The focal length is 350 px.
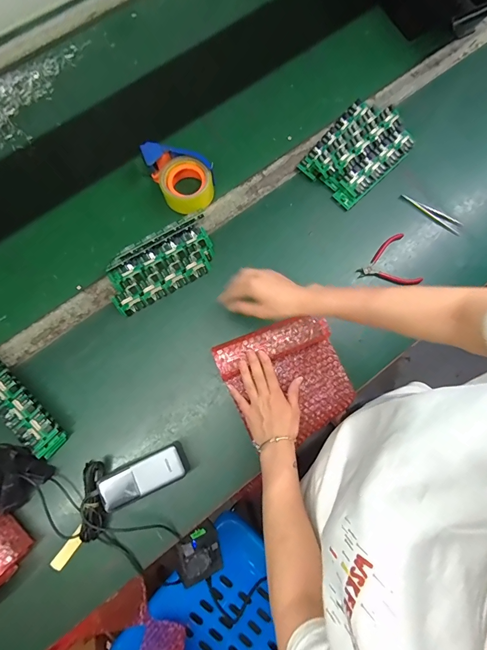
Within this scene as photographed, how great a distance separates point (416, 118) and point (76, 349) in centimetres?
101.2

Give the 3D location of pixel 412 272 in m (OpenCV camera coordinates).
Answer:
(0.321, -0.100, 0.665)

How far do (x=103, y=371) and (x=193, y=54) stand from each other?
0.66 meters

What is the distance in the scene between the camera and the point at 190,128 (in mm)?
784

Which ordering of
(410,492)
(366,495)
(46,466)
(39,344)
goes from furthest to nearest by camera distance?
(39,344) → (46,466) → (366,495) → (410,492)

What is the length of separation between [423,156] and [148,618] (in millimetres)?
1371

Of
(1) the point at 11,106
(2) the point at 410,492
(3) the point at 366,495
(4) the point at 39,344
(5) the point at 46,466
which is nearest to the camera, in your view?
(2) the point at 410,492

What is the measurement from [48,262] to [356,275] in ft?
1.91

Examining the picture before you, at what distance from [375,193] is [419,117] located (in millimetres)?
429

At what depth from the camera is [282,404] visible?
0.57m

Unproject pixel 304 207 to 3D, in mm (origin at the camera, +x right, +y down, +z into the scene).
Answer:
(120, -232, 689)

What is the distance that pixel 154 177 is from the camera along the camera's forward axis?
0.69m

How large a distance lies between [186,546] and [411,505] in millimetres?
438

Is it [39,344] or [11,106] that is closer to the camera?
[39,344]

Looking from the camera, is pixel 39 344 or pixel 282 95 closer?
pixel 39 344

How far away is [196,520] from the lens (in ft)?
1.93

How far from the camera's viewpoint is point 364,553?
26.2cm

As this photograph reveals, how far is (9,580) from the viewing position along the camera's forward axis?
533 millimetres

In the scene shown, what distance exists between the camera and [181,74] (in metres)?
0.73

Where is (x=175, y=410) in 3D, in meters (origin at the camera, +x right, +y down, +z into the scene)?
(-0.116, 0.146, 0.603)

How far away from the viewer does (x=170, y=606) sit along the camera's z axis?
815mm

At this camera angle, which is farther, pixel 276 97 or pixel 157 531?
pixel 276 97

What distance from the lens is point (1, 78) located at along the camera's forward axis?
0.75 m
